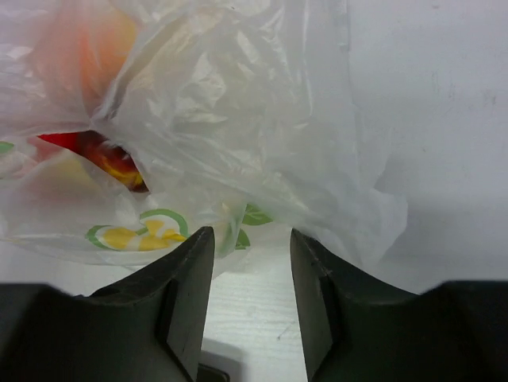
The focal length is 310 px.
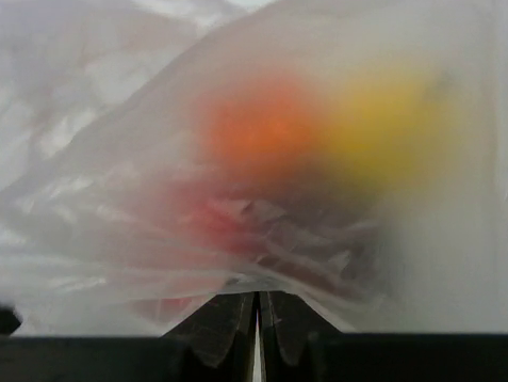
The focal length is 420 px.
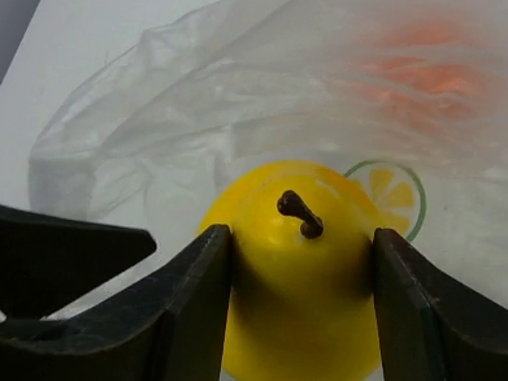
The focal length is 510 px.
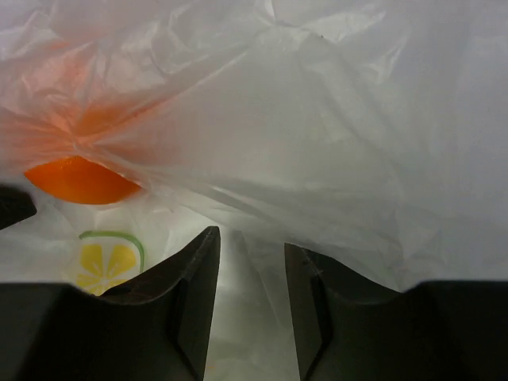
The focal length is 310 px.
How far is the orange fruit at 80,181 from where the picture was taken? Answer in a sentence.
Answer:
The scene depth at the orange fruit at 80,181 is 5.4 in.
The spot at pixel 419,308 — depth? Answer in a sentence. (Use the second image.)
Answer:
The camera's distance to the spot at pixel 419,308 comes out to 9.5 in.
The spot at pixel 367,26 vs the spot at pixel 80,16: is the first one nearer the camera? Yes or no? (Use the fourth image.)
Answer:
Yes.
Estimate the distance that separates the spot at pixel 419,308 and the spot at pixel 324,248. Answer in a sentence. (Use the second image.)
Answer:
Measured in 3D, the distance from the spot at pixel 419,308 to the spot at pixel 324,248 is 2.6 in.
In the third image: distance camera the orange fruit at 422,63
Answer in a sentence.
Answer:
The camera sees the orange fruit at 422,63 at a depth of 12.7 in.
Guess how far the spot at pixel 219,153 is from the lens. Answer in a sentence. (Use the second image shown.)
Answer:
The camera sees the spot at pixel 219,153 at a depth of 10.6 in.
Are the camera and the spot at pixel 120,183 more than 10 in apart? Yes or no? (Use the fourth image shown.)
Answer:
No.
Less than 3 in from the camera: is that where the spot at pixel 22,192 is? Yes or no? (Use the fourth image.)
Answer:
No.
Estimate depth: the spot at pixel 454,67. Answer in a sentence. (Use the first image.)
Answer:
The distance from the camera to the spot at pixel 454,67 is 8.0 in.
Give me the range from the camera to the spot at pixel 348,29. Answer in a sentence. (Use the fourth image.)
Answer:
Along the camera's viewing axis, the spot at pixel 348,29 is 5.8 in out.
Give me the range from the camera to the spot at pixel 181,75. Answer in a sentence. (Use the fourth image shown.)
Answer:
The camera's distance to the spot at pixel 181,75 comes out to 6.5 in.
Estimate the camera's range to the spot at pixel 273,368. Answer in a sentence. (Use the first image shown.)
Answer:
Measured from the camera, the spot at pixel 273,368 is 8.9 in away.
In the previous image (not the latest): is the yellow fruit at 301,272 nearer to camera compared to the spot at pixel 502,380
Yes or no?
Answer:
No.
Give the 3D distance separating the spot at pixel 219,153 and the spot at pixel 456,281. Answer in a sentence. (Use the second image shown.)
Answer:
A string stretched from the spot at pixel 219,153 to the spot at pixel 456,281 would measure 6.4 in.
